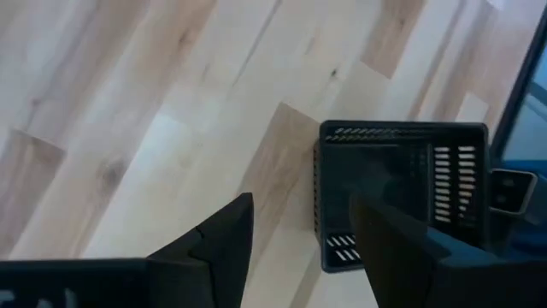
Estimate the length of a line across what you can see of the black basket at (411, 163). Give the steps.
True span ≈ 15.9 cm
Edge pixels: (314, 196), (487, 196)
Span in the image = 487 - 314 = 173 px
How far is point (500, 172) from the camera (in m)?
0.285
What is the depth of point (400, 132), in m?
0.244
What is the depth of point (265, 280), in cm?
25.2
